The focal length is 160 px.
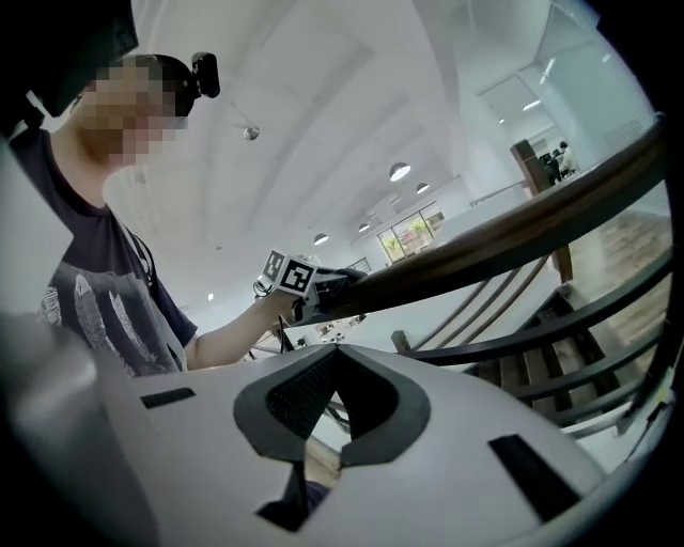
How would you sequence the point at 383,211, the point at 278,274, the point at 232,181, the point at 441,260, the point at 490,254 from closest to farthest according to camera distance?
the point at 490,254 → the point at 441,260 → the point at 278,274 → the point at 232,181 → the point at 383,211

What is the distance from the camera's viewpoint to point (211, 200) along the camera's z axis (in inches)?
104.27

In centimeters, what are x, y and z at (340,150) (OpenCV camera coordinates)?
(-1.8, -275.4, 319.0)

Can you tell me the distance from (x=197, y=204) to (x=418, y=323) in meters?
4.418

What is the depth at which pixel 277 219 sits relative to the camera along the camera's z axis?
4.464 meters

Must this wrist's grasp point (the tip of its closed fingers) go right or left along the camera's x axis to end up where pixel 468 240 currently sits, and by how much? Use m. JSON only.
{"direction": "right", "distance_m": 0.192}

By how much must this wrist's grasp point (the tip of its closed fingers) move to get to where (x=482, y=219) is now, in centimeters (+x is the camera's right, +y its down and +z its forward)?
(129.8, -52.1, 105.7)

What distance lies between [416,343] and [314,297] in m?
2.166

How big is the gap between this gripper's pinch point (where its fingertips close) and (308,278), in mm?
230

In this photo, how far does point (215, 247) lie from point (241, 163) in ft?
8.518

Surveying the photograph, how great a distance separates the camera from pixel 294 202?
13.675ft

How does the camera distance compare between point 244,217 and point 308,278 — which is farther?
point 244,217

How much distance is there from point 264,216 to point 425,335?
4.504 meters

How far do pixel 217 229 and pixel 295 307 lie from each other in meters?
4.463

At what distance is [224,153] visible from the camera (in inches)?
78.34

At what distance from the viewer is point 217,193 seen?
261.9cm

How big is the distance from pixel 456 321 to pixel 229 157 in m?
4.134

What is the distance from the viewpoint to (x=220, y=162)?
2103 mm

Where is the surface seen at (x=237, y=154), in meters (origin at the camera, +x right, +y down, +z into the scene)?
(-1.795, -2.024, 2.165)

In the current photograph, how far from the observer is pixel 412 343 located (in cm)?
203.0

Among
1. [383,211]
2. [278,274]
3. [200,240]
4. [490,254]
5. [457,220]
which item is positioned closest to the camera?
[490,254]

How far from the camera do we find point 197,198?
7.769ft

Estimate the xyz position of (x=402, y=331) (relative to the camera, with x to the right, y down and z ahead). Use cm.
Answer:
(84.5, 84.4, 207.6)

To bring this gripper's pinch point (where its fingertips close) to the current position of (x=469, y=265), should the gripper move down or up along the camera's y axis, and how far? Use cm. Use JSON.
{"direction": "up", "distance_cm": 6.1}

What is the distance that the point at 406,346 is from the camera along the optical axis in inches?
80.02

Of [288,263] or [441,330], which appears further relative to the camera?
[441,330]

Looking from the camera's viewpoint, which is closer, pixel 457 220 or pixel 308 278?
pixel 308 278
